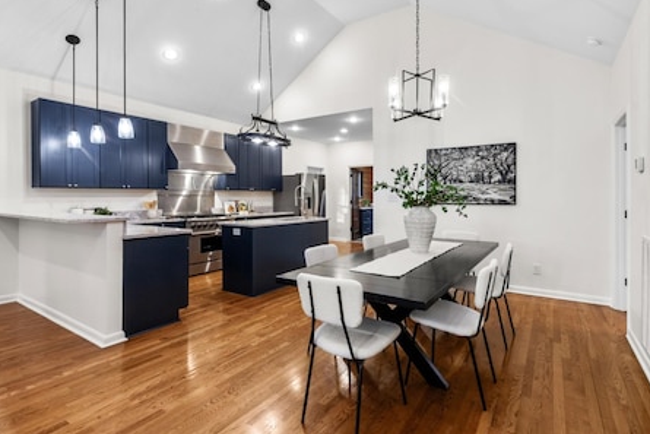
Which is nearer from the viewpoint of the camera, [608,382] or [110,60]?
[608,382]

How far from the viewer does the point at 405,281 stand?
2.06m

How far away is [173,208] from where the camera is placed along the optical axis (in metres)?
5.91

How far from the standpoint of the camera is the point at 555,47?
380cm

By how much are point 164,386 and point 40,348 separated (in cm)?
140

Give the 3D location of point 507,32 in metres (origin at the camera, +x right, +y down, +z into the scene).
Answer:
(2.15, -2.15, 4.07)

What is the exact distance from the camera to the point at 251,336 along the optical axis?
319 centimetres

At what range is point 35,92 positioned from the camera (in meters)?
4.49

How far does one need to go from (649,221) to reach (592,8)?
1761mm

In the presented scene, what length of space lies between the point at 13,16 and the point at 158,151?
2.12 metres

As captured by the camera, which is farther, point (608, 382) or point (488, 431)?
point (608, 382)

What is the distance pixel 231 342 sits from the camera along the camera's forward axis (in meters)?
3.08

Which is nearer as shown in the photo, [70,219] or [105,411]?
[105,411]

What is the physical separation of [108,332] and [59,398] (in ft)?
2.65

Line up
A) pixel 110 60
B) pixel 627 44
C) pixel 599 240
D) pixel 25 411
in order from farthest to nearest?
pixel 110 60
pixel 599 240
pixel 627 44
pixel 25 411

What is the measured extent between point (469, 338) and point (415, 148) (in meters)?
3.30

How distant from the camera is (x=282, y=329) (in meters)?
3.34

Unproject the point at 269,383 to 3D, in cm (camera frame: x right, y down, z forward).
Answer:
(-35, 107, 241)

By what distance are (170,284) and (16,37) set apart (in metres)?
3.06

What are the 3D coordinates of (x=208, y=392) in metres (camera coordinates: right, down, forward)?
(-0.71, 1.08, 2.32)

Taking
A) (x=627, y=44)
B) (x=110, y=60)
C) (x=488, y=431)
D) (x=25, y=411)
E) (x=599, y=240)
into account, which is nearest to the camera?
(x=488, y=431)

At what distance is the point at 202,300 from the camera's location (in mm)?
4317

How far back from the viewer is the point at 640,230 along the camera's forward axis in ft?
8.33
